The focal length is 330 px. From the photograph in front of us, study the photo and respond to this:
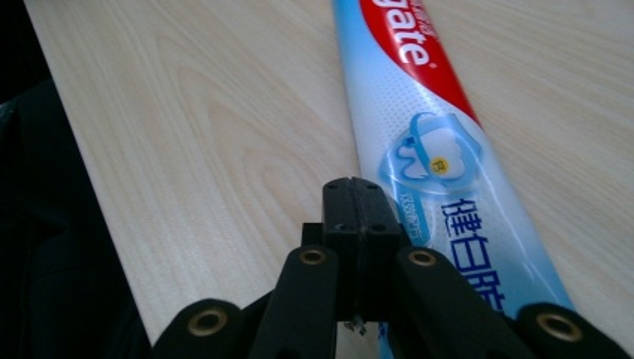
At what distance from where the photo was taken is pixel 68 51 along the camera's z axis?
218 millimetres

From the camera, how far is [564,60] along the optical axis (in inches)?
5.60

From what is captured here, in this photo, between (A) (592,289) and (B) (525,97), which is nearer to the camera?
(A) (592,289)

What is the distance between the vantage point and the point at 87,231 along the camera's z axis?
225 millimetres

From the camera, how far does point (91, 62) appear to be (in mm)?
207

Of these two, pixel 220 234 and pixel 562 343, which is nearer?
pixel 562 343

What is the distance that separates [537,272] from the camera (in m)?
0.086

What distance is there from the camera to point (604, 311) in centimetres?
9.8

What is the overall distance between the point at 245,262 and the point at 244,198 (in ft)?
0.091

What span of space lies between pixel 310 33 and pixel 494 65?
3.78 inches

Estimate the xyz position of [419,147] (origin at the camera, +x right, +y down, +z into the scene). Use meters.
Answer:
(0.037, -0.012, 0.115)

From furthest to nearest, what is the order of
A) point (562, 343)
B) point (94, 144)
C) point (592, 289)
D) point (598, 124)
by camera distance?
1. point (94, 144)
2. point (598, 124)
3. point (592, 289)
4. point (562, 343)

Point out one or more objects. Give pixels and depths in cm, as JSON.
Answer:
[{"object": "toothpaste tube", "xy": [437, 160], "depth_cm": 11.2}]

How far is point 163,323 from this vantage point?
0.119m

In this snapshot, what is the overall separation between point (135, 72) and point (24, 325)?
164 mm

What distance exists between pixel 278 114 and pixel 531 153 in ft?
0.357

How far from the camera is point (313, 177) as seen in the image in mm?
137

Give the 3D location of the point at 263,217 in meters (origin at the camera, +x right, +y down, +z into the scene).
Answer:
(-0.021, 0.015, 0.133)
